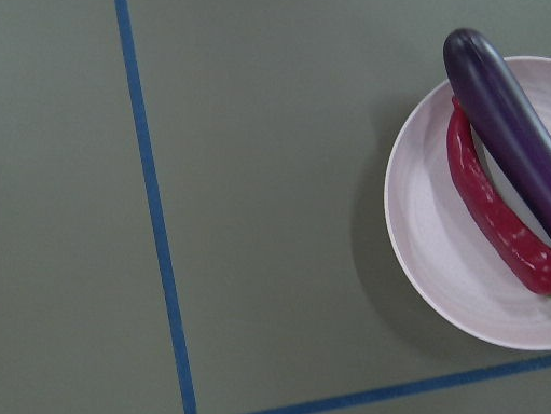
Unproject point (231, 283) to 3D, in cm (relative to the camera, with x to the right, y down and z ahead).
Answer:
(-3.5, 6.1, 39.7)

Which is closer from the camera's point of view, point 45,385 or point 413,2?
point 45,385

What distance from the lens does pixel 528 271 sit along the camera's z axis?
1.238 ft

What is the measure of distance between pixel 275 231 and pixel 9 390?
0.242m

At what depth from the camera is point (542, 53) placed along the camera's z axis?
1.406 ft

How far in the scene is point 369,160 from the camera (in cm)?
41.3

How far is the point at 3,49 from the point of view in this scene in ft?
1.336

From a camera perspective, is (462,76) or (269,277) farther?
(269,277)

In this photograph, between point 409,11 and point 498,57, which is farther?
point 409,11

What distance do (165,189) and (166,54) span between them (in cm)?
11.2

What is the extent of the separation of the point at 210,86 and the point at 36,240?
0.187m

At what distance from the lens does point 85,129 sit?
0.404 meters

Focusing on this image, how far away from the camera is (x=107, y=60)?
41.0 centimetres

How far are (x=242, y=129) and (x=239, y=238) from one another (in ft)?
0.292

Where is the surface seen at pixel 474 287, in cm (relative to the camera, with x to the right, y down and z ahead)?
(15.7, 6.3, 39.8)

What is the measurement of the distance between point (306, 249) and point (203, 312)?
0.316 feet

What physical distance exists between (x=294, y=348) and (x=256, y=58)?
238 mm

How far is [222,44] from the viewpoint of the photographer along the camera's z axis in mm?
417

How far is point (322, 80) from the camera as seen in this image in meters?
0.418

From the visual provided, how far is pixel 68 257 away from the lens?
0.393m

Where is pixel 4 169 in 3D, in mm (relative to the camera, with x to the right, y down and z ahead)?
(-217, -30, 397)
